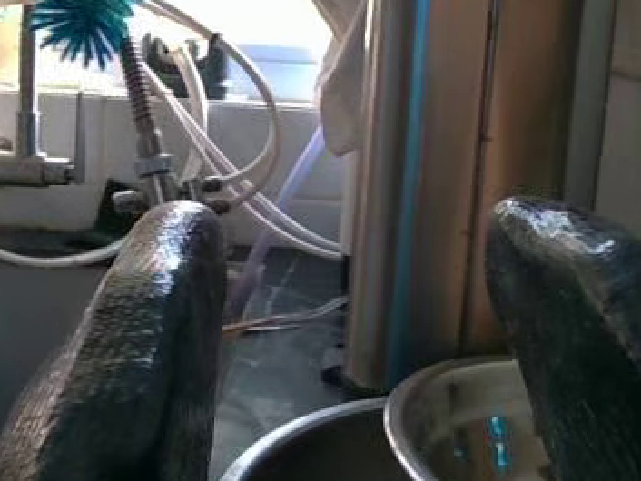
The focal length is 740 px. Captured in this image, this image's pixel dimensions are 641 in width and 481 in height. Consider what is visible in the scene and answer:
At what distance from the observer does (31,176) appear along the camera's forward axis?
22.85 inches

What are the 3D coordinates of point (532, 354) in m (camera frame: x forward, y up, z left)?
(0.089, -0.013, -0.025)

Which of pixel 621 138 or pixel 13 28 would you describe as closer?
pixel 621 138

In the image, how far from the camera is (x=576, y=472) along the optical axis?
0.079m

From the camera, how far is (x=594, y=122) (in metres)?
0.325

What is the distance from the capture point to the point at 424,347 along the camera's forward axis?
1.122 ft

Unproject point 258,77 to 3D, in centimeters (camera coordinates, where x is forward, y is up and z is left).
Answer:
(49.1, 11.5, 4.4)

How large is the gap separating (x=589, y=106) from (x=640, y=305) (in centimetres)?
27.6

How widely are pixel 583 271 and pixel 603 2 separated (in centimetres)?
27.7

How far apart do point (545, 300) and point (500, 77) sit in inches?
9.90

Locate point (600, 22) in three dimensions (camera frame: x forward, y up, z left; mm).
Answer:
(314, 96, -122)

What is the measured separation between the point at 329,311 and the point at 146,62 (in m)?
0.328

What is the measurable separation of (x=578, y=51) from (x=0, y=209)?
1.630ft

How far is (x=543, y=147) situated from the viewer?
0.322 metres

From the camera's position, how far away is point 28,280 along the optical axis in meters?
0.587

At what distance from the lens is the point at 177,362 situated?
0.213 feet

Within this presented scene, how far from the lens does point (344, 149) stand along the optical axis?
1.564 feet

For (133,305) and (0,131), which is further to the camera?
(0,131)

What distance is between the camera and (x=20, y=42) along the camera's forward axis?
0.570 metres

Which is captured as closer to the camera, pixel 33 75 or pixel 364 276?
pixel 364 276

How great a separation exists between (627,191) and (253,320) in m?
0.262

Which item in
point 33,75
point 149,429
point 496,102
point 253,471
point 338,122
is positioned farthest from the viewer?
point 33,75

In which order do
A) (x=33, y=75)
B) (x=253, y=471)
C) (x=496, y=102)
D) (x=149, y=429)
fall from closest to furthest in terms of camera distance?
1. (x=149, y=429)
2. (x=253, y=471)
3. (x=496, y=102)
4. (x=33, y=75)
